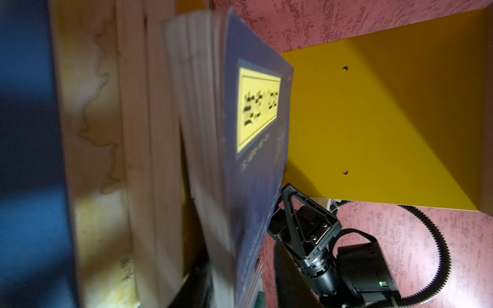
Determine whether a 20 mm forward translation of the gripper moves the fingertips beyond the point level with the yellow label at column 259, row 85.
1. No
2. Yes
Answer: 1
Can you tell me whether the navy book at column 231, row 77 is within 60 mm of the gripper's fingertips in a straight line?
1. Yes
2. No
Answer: 2
